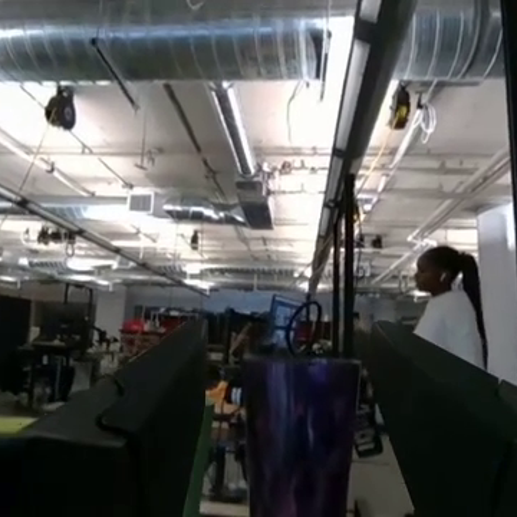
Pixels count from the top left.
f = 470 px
(1) What two moves in the plane perpendicular to the gripper's axis would put the TCP in line with the translucent purple tumbler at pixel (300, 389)? Reply in plain English.
Solution: You'd go 21 millimetres right and 133 millimetres down.
(2) How far to go forward till I'm level with the translucent purple tumbler? Reply in plain English.
Solution: 171 millimetres in the pointing direction.
